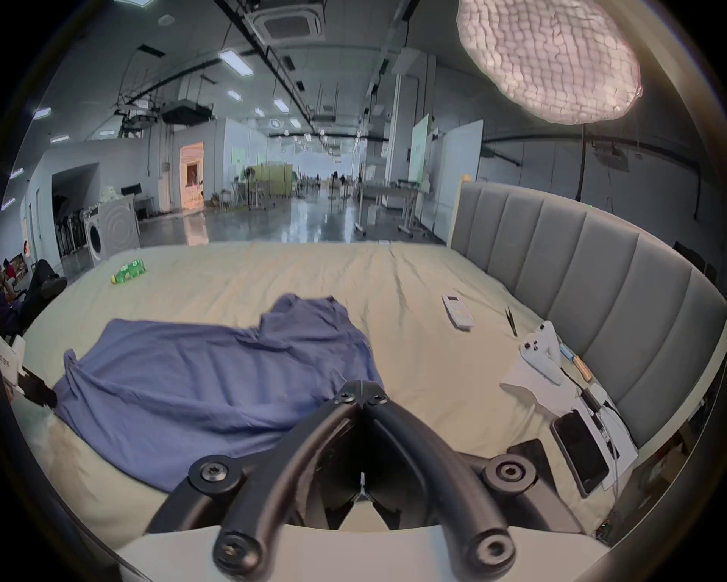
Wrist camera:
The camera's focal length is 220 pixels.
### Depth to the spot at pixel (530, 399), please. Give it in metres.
around 0.26 m

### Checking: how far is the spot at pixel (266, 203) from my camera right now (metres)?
around 5.20 m

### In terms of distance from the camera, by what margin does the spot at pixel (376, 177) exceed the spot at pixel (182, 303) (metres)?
around 5.75 m

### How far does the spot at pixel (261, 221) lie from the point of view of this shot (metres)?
around 3.62 m

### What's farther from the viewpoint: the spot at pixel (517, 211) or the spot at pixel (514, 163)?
the spot at pixel (514, 163)

